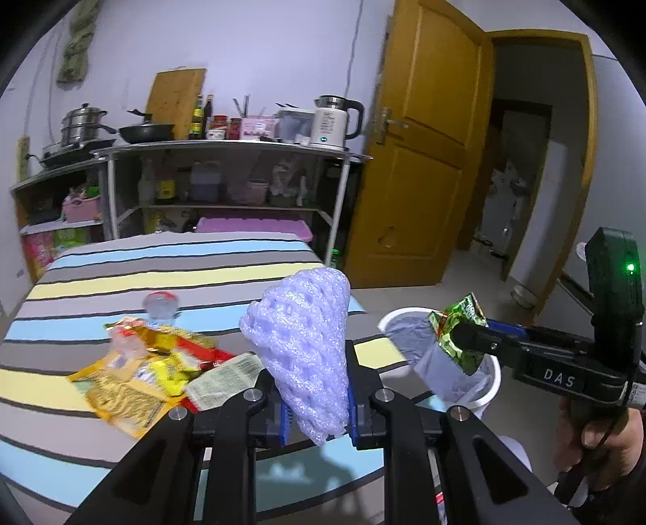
Which of the spot at pixel (278, 355) and the spot at pixel (513, 293) is the camera farther from?
the spot at pixel (513, 293)
Find the distance between the spot at pixel (427, 341) and the camera.
487mm
Taking 200mm as the threshold, is the spot at pixel (223, 320) beyond it from the camera?
yep
Between the spot at pixel (197, 270) and the spot at pixel (233, 339), which is nearer the lens?
the spot at pixel (233, 339)
